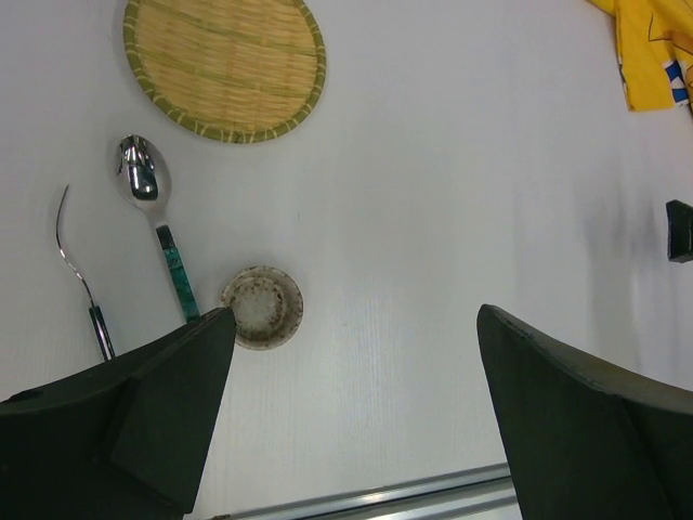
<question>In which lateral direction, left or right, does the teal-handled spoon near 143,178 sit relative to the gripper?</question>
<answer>Left.</answer>
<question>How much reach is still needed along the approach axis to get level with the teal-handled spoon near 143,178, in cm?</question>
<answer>About 19.0 cm.</answer>
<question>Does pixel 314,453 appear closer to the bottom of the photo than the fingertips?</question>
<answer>Yes.</answer>
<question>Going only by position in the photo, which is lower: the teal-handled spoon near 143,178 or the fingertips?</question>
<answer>The fingertips.</answer>
